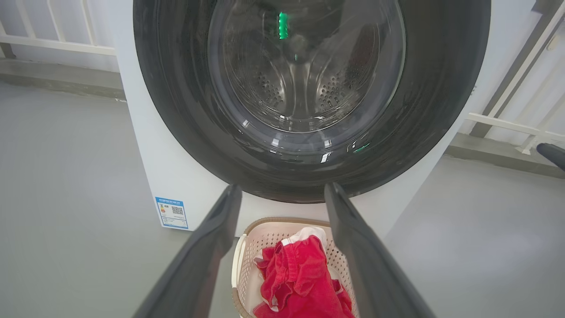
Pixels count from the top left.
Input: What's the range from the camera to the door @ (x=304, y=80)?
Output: It's 38.6 centimetres away.
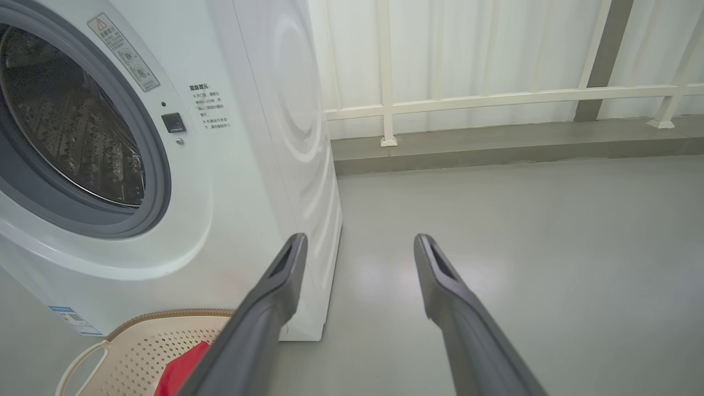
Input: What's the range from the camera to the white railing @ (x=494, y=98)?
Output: It's 112.8 centimetres away.
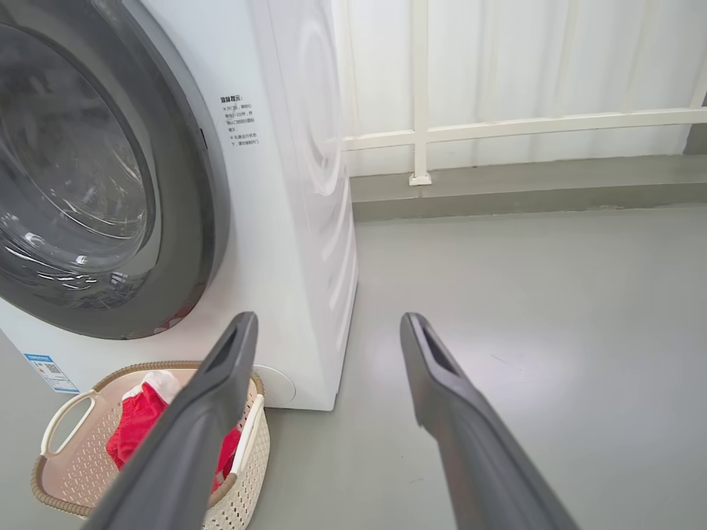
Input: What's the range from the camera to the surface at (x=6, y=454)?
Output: It's 59.1 centimetres away.
